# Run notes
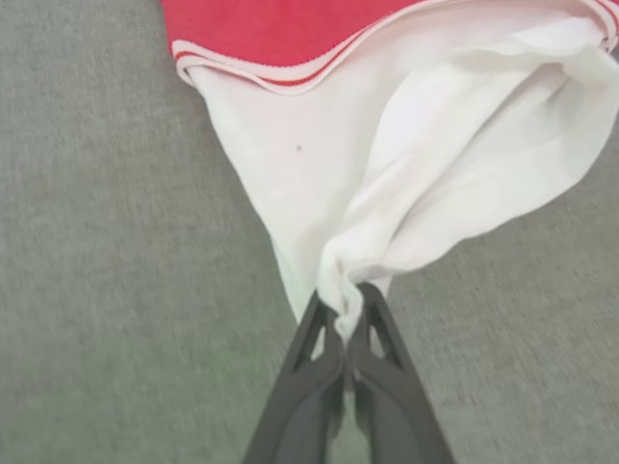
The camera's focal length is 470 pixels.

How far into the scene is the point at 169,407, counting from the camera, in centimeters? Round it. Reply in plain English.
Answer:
The point at 169,407 is at a depth of 17cm.
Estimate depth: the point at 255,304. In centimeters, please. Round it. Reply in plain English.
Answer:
The point at 255,304 appears at a camera distance of 18cm.
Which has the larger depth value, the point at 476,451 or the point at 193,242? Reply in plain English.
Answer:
Between the point at 476,451 and the point at 193,242, the one lying at greater depth is the point at 193,242.
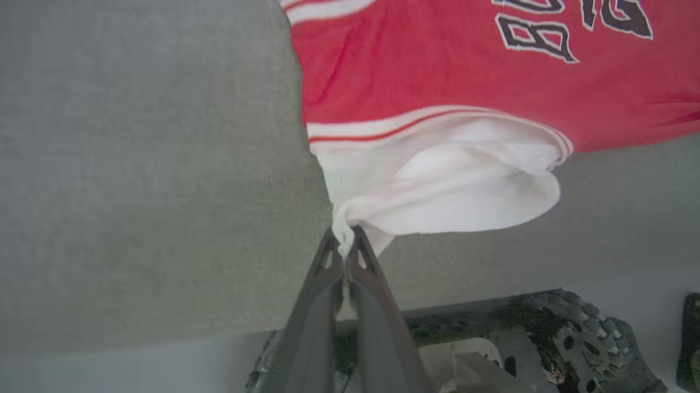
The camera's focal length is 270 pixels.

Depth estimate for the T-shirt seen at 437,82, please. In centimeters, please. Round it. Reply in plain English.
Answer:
The T-shirt seen at 437,82 is at a depth of 18cm.
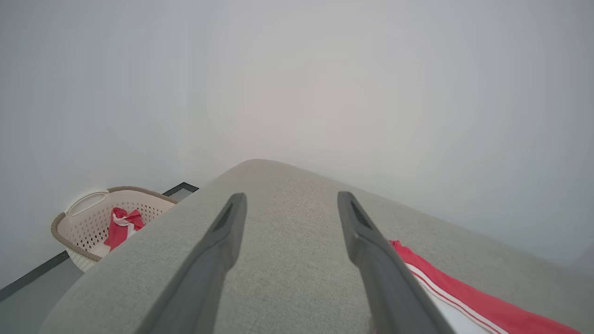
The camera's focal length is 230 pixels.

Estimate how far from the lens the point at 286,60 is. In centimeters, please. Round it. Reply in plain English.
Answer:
From where the picture was taken, the point at 286,60 is about 65cm away.
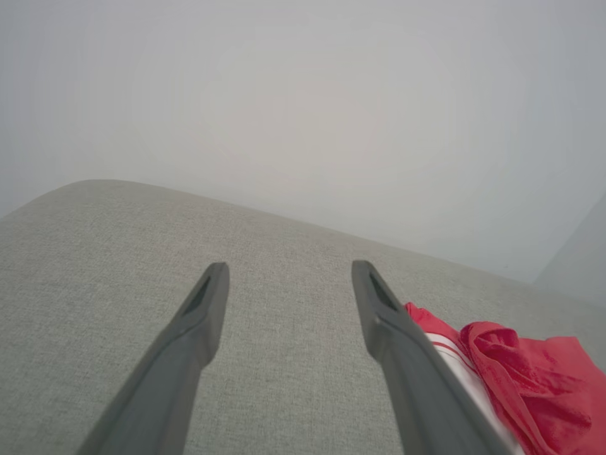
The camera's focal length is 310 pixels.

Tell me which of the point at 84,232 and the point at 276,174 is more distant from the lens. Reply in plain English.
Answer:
Of the point at 84,232 and the point at 276,174, the camera is farther from the point at 276,174.
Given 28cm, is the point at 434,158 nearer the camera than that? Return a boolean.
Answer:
False
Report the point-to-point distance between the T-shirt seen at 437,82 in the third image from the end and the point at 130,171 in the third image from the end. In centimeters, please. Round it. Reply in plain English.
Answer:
The direct distance between the T-shirt seen at 437,82 in the third image from the end and the point at 130,171 in the third image from the end works out to 20cm.
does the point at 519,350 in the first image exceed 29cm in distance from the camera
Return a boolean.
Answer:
False
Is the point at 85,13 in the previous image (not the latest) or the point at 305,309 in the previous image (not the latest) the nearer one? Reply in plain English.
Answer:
Depth-wise, of the point at 85,13 in the previous image (not the latest) and the point at 305,309 in the previous image (not the latest), the nearer is the point at 305,309 in the previous image (not the latest).
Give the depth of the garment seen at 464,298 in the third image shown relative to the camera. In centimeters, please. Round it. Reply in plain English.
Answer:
The camera sees the garment seen at 464,298 in the third image shown at a depth of 28cm.
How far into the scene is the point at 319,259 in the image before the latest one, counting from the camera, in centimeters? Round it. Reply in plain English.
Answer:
The point at 319,259 in the image before the latest one is at a depth of 32cm.
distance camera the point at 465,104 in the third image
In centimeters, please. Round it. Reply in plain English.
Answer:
The camera's distance to the point at 465,104 in the third image comes out to 56cm.
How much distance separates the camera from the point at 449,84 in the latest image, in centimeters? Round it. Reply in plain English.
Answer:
The point at 449,84 in the latest image lies at roughly 56cm from the camera.
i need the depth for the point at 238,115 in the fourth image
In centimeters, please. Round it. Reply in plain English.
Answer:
The point at 238,115 in the fourth image has a depth from the camera of 58cm.
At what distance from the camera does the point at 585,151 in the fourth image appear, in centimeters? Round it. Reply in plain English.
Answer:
The point at 585,151 in the fourth image is at a depth of 64cm.
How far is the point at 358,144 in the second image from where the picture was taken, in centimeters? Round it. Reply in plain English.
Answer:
The z-distance from the camera to the point at 358,144 in the second image is 17cm.
